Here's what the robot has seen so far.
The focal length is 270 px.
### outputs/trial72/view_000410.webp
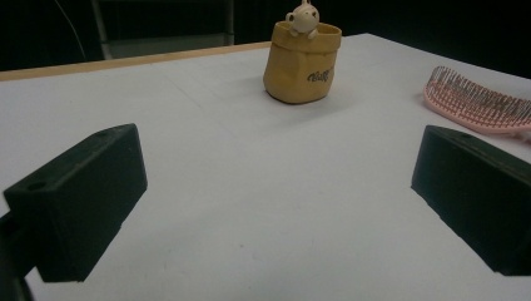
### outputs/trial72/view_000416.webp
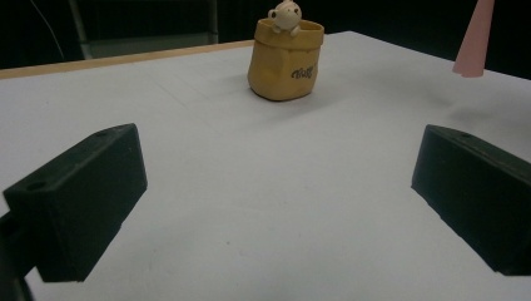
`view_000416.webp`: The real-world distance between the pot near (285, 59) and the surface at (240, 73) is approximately 11 centimetres.
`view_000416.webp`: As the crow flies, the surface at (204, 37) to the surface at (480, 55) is 177 centimetres.
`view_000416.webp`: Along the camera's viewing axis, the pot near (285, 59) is 29 centimetres out.
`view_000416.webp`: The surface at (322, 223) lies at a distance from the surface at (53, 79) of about 34 centimetres.
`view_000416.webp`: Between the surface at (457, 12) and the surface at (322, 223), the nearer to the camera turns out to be the surface at (322, 223).
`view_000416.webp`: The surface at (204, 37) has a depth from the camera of 181 centimetres.
